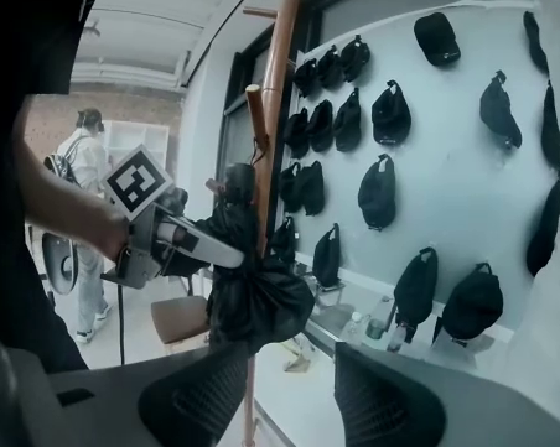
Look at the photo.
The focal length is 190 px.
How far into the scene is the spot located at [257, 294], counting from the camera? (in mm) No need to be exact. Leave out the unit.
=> 236
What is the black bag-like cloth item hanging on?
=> A wooden coat rack.
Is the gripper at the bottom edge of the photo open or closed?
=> It's open.
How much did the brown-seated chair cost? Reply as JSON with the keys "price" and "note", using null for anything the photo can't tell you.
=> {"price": null, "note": "The photo can't show what the chair cost."}
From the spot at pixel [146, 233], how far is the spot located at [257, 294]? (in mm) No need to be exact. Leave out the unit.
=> 152
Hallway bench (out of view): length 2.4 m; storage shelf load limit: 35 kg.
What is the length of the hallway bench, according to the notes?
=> The hallway bench is 2.4 m long.
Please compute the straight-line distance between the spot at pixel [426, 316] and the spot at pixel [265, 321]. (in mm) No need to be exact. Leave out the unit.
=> 596
